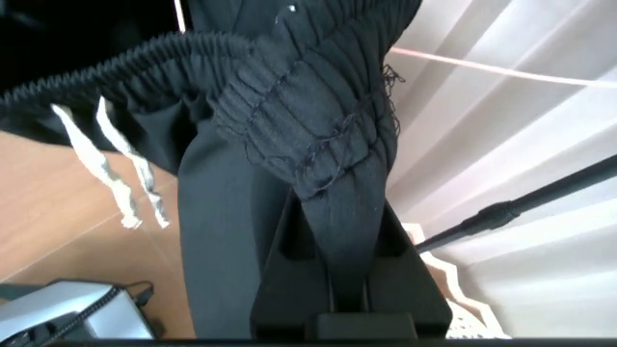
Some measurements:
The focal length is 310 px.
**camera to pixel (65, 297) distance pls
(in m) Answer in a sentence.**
Pixel (65, 297) sits 0.744 m from the camera.

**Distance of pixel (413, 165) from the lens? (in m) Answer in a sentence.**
Measured from the camera, pixel (413, 165) is 1.093 m away.

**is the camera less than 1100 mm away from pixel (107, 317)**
Yes.

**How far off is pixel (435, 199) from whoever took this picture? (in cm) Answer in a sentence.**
In this image, the depth of pixel (435, 199) is roughly 111.3 cm.

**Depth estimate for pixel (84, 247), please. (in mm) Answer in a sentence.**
Pixel (84, 247) lies at roughly 979 mm from the camera.

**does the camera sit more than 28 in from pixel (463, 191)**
Yes.

